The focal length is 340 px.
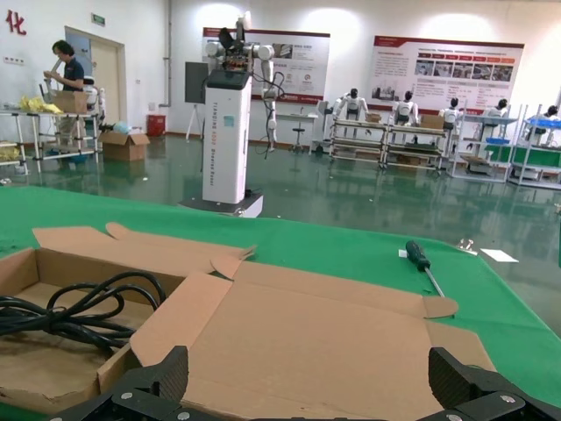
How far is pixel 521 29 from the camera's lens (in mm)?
5503

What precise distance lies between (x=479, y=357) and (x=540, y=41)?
23.270ft

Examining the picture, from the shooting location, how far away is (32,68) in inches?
182.93

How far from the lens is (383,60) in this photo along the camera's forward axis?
5.979m

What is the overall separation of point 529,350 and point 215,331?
1.330 feet

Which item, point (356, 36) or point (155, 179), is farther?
point (356, 36)

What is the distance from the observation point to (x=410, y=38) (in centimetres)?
581.5

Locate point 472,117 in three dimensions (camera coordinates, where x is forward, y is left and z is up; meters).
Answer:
(5.540, -3.085, 1.554)

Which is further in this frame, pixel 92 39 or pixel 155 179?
pixel 92 39

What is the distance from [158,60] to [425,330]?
288.96 inches

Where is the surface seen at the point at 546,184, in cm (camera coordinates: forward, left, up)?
(528.7, -411.4, 43.6)

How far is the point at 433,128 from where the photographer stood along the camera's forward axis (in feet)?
18.368

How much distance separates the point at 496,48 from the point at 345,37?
2481mm

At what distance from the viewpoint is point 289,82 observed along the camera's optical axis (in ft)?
20.746

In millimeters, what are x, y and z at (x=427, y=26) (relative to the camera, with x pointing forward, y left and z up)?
(5738, -2446, 3137)

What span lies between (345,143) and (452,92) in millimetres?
2033

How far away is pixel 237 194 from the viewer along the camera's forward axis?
8.541ft

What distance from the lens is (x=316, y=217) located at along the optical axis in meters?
3.369

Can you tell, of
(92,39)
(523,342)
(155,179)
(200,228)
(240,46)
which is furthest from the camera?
(92,39)

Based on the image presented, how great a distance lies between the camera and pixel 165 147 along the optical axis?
19.897ft

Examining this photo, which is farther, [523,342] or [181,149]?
[181,149]

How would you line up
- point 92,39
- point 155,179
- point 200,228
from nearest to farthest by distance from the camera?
point 200,228 → point 155,179 → point 92,39

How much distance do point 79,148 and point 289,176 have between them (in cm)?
293.9
